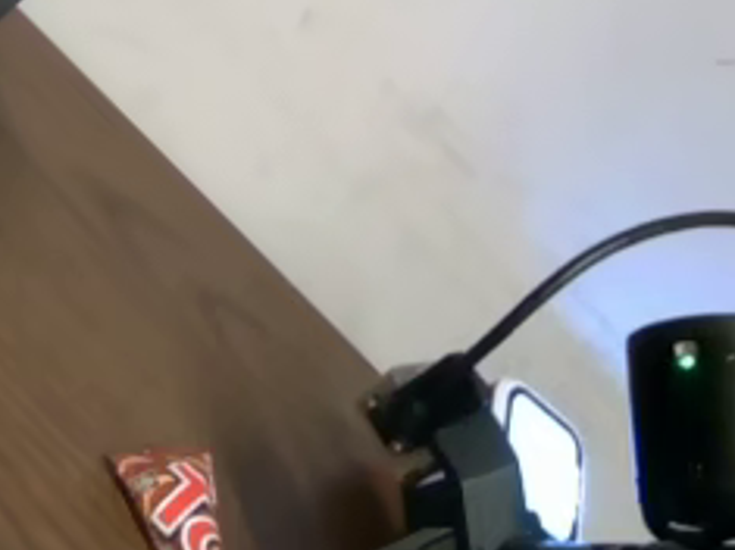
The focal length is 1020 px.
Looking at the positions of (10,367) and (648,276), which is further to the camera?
(648,276)

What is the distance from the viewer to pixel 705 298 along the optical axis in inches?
27.15

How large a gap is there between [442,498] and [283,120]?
32.8 cm

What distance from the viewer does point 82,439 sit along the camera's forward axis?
0.443 metres

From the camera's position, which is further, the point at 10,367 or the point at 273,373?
the point at 273,373

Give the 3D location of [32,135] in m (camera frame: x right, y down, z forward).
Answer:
(-0.189, -0.079, 0.554)

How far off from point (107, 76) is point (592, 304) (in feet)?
1.128

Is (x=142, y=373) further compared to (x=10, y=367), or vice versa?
(x=142, y=373)

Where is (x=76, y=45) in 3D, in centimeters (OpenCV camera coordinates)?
(-18.9, -15.1, 64.0)

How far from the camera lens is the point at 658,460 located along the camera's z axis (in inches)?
14.36

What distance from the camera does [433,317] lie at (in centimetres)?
70.7

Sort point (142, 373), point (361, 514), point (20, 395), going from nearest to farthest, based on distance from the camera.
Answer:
point (20, 395) < point (142, 373) < point (361, 514)

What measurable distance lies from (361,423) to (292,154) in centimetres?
17.7

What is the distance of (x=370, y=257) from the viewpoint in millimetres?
692

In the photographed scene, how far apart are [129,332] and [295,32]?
0.745 ft

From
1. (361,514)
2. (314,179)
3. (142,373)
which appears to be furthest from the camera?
(314,179)

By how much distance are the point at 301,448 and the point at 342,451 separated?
40 mm

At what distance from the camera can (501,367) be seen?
0.718 metres

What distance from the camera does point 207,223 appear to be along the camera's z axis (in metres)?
0.655

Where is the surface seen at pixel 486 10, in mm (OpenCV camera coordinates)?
(66, -155, 622)

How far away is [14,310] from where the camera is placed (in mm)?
455

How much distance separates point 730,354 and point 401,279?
35.0 centimetres

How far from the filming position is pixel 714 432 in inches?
13.98
